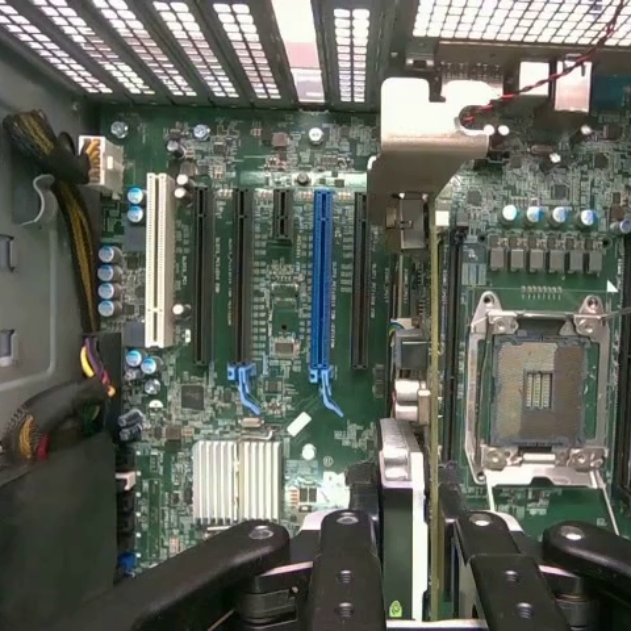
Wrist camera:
the heat sink z-depth	27 cm
the CPU socket grip opening	8 cm
the CPU socket observed depth	27 cm
